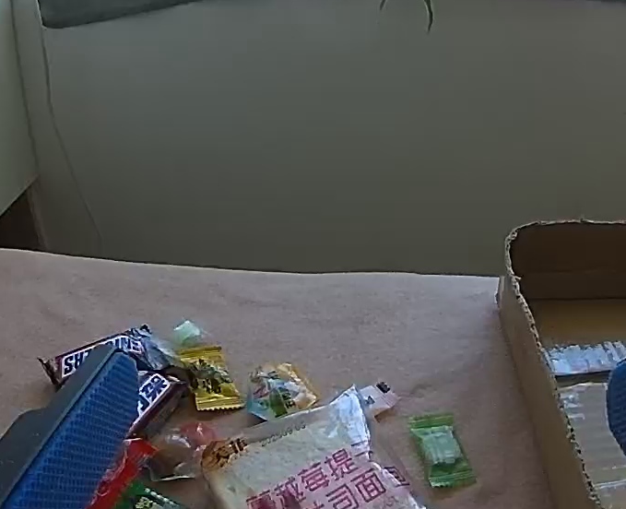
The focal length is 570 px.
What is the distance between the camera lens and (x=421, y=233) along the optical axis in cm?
85.3

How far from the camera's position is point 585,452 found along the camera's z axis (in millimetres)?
270

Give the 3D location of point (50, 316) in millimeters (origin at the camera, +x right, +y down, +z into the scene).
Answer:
(-191, 48, 381)

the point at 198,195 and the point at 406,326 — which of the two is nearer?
the point at 406,326

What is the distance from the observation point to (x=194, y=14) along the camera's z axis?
69.6 centimetres

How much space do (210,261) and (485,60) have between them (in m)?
0.52

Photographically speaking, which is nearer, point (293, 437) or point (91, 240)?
point (293, 437)

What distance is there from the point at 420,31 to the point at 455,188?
0.24 metres

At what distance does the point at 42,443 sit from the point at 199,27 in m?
0.72

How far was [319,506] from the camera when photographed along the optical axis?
0.23 m

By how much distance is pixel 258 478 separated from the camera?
0.793ft

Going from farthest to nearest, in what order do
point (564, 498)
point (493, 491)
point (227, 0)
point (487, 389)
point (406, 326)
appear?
point (227, 0) > point (406, 326) > point (487, 389) > point (493, 491) > point (564, 498)

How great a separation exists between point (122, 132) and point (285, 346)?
1.828 ft

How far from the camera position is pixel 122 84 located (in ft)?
2.48

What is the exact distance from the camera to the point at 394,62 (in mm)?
713

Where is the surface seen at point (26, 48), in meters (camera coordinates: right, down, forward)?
(-0.440, -0.295, 0.739)

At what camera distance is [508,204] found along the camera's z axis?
81.8 centimetres

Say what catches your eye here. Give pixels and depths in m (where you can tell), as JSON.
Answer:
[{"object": "green candy", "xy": [442, 449], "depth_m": 0.285}, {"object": "small mixed-colour candy", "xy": [281, 390], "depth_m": 0.312}, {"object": "open cardboard box", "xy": [559, 376]}, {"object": "yellow sachet", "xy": [210, 376], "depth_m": 0.331}]
